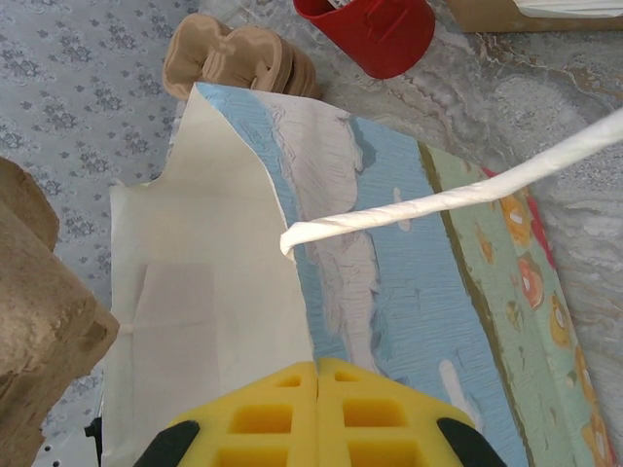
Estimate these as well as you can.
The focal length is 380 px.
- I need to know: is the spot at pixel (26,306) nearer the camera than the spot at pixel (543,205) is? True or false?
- true
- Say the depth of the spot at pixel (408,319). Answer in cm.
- Approximately 13.4 centimeters.
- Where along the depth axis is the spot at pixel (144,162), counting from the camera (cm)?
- It's roughly 74.3 centimeters from the lens.
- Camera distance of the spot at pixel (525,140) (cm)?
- Roughly 32.0 centimeters from the viewpoint.
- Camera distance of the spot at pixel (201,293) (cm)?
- 21.6 centimeters or so.
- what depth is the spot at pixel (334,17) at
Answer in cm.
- The spot at pixel (334,17) sits about 32.9 centimeters away.
